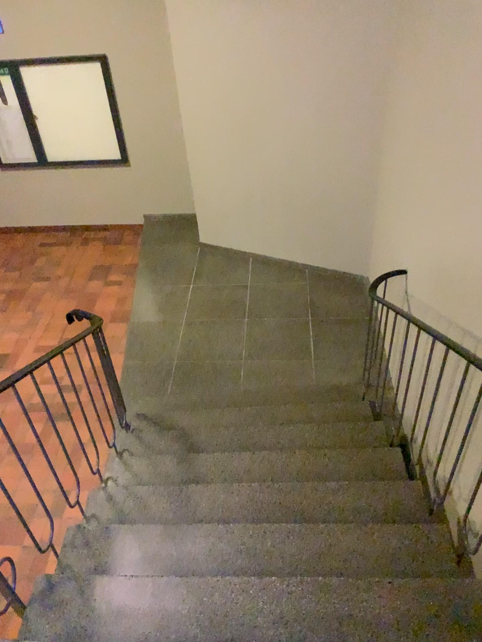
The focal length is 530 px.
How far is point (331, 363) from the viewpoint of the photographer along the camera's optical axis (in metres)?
4.34

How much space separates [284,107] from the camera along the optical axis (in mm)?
4492

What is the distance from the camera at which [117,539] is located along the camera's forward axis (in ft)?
7.47

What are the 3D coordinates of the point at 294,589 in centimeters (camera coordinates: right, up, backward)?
(19, -98, -191)

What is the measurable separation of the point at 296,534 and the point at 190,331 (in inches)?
109

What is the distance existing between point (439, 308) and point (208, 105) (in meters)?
3.06

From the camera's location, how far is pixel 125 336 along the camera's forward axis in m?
4.82

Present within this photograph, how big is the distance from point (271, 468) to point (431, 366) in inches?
39.7

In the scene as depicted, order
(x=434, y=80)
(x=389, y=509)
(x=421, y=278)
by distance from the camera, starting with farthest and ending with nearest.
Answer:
(x=421, y=278)
(x=434, y=80)
(x=389, y=509)

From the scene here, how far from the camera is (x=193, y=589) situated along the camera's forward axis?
1.93 meters

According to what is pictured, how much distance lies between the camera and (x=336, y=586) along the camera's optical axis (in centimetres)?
191

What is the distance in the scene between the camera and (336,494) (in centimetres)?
257

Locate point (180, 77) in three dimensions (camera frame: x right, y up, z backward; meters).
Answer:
(-0.53, 2.13, -4.79)

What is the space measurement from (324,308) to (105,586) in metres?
3.44

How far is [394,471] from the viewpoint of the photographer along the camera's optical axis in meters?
2.78

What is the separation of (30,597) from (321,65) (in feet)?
13.0

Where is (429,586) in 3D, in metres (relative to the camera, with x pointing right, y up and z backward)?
(0.68, -0.98, -1.91)

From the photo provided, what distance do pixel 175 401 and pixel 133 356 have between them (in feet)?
2.81

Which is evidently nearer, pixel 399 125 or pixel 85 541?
pixel 85 541

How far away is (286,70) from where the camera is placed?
430 cm

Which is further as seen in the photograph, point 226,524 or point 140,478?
point 140,478

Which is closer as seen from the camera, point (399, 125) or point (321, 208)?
point (399, 125)

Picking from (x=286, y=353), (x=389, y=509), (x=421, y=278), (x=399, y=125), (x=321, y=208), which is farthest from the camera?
(x=321, y=208)
